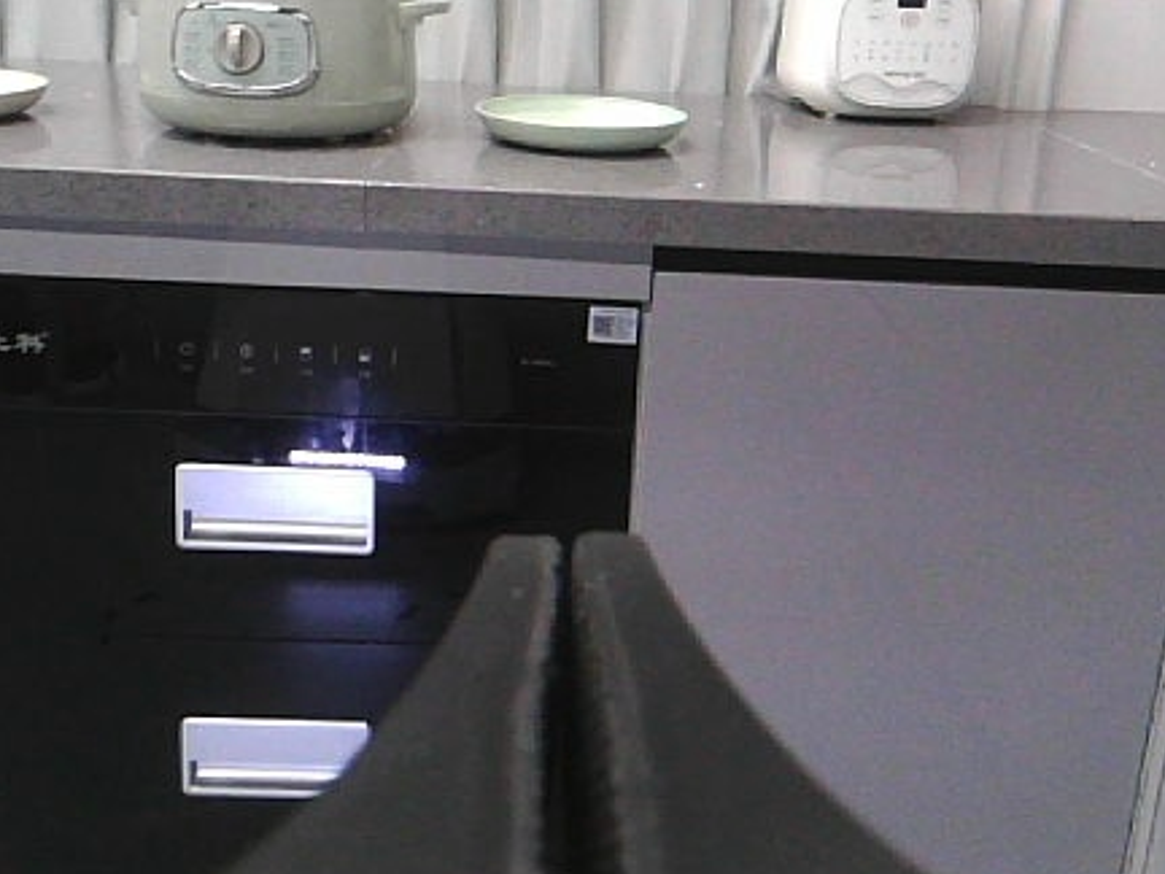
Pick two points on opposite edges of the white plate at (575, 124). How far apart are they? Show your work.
Physical size ≈ 17.7 cm
Edges: (486, 124), (683, 124)
Apparent size = 683 - 486 = 197 px
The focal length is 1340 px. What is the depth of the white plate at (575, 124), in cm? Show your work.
Distance from the camera = focal length × physical size / apparent size = 1340 × 17.7 / 197 = 120.4 cm
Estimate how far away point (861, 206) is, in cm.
104.2
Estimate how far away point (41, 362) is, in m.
1.076
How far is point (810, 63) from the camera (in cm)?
146.5
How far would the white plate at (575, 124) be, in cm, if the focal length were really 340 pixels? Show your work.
Distance from the camera = focal length × physical size / apparent size = 340 × 17.7 / 197 = 30.5 cm
